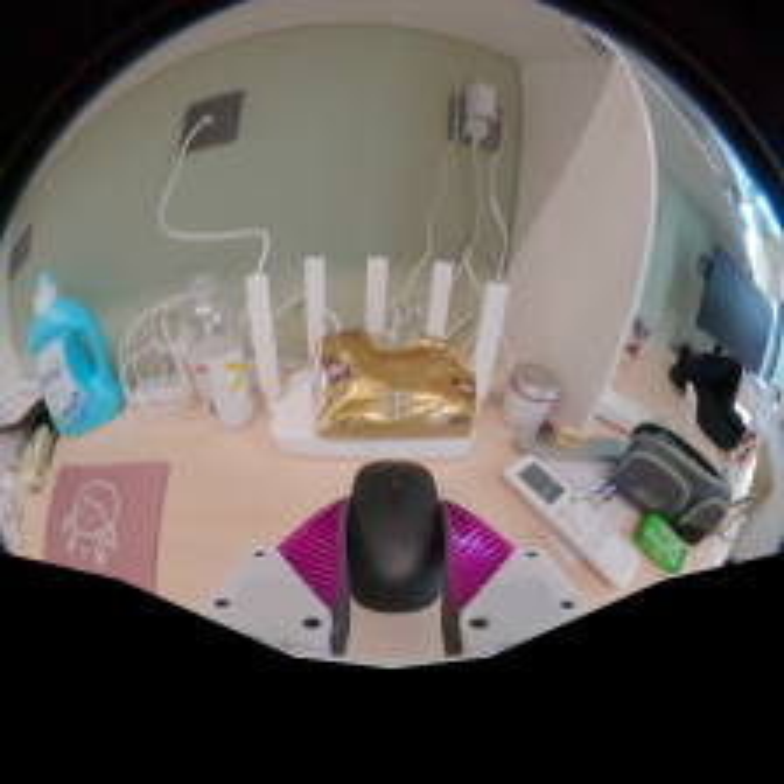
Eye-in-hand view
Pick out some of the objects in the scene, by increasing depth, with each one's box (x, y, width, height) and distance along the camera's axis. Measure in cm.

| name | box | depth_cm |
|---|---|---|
| white remote control | [504, 455, 136, 133] | 26.6 |
| clear plastic bottle | [182, 273, 74, 157] | 28.8 |
| gold foil package | [315, 329, 161, 109] | 29.5 |
| white wifi router | [248, 256, 260, 202] | 32.4 |
| white jar | [500, 364, 60, 74] | 34.1 |
| white power adapter | [130, 378, 62, 32] | 35.1 |

